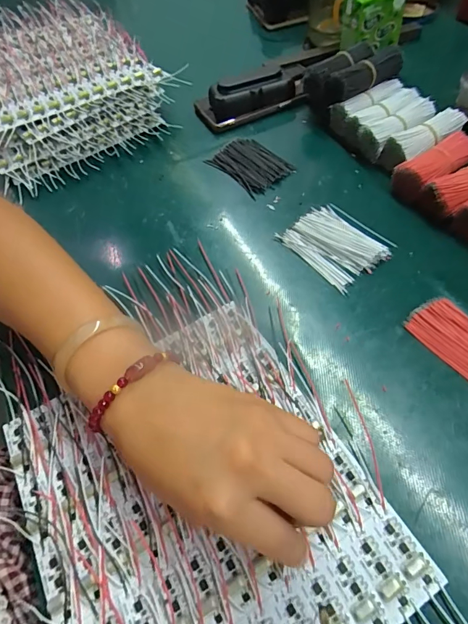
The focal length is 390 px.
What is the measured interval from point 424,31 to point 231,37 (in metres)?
0.62

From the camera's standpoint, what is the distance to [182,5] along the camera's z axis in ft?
3.19

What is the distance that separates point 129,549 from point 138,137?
1.459 ft

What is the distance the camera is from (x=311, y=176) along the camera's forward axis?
0.42m

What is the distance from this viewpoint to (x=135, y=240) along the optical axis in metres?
0.40

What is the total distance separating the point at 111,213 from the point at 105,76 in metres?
0.21

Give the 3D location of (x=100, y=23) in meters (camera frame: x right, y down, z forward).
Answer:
(-0.200, -0.434, 0.580)

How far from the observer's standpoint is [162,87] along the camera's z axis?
0.49m

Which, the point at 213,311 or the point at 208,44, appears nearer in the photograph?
the point at 213,311

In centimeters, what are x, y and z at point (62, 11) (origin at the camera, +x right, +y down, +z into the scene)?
(-26.7, -46.9, 60.2)

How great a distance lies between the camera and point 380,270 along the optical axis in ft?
1.12

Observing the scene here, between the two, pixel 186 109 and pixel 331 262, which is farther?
pixel 186 109

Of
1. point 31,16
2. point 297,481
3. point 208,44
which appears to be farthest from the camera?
point 208,44

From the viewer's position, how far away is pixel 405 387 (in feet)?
0.92

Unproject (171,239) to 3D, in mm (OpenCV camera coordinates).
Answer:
(-63, -74, 395)

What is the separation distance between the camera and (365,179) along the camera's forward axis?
40.8 centimetres

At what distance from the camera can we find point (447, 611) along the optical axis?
210 mm

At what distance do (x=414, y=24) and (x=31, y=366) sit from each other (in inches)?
25.24

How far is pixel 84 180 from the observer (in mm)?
458

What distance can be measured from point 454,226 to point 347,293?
123 millimetres

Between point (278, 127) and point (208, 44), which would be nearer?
point (278, 127)

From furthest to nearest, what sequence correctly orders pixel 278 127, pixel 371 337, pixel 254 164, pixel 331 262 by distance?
pixel 278 127, pixel 254 164, pixel 331 262, pixel 371 337

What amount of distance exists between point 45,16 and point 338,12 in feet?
1.42
